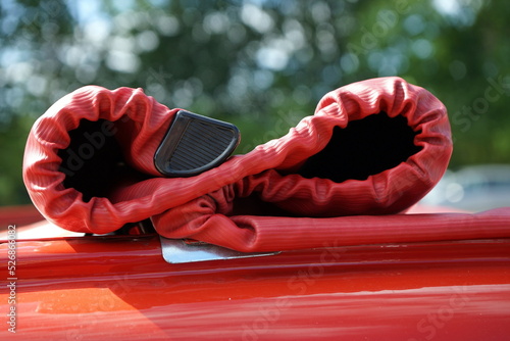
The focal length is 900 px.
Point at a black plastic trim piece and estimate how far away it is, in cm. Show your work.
Position in the image: (195, 145)
Endpoints: (154, 161), (237, 128)
Size in the image = √((237 - 154)² + (161 - 128)²) = 89 px
Actual size ≈ 6.5 cm
Depth = focal length · actual size / size in the image = 900 · 6.5 / 89 = 65.7 cm
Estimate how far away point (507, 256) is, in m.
0.665
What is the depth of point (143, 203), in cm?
63.5
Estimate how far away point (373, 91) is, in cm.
67.0
